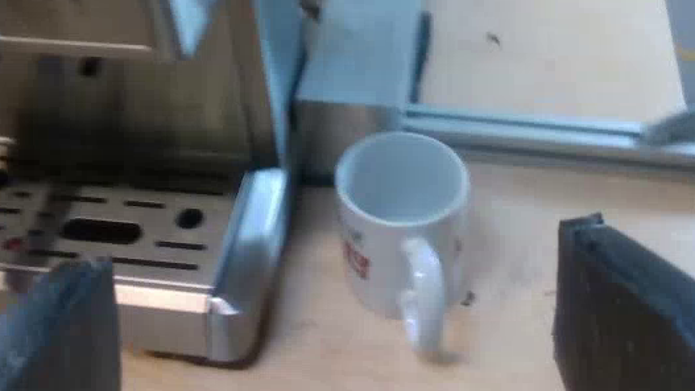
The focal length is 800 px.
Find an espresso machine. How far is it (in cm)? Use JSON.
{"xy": [92, 16], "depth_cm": 36.8}
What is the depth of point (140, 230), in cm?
53.2
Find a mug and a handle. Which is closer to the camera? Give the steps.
Mug: pixel (402, 182), depth ≈ 54.6 cm
Handle: pixel (423, 300), depth ≈ 45.9 cm
Depths: 45.9 < 54.6
Closer to the camera: handle
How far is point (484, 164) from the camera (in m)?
0.635
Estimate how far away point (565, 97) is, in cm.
69.1
